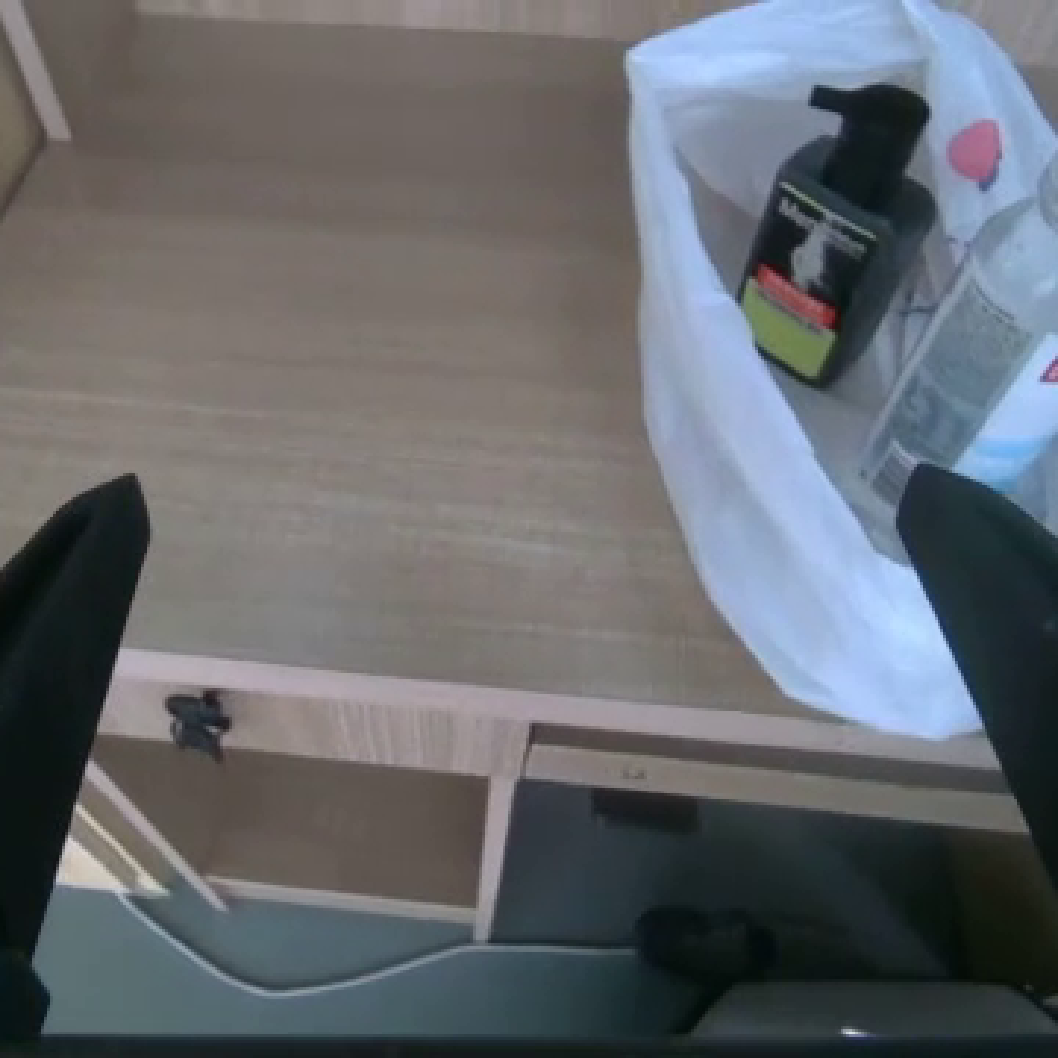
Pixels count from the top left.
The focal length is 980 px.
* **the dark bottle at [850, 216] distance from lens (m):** 0.410
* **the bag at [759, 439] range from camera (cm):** 34.0
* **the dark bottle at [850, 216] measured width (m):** 0.068
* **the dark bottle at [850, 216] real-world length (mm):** 132
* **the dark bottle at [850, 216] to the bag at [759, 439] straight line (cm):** 13.9
